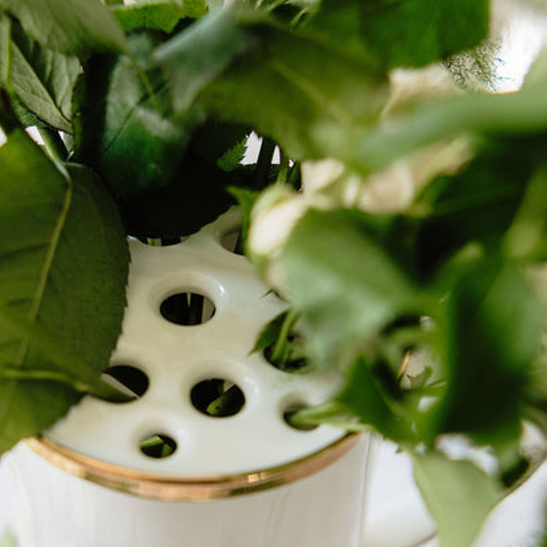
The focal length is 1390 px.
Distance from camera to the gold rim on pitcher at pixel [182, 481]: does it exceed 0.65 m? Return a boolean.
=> false
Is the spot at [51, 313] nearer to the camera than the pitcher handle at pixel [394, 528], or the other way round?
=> the spot at [51, 313]
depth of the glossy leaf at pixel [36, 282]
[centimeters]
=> 40 cm
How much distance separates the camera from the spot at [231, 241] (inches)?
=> 19 in
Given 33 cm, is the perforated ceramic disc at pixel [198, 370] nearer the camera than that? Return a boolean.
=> false
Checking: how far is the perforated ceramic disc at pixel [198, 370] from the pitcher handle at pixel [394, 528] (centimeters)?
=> 15 cm
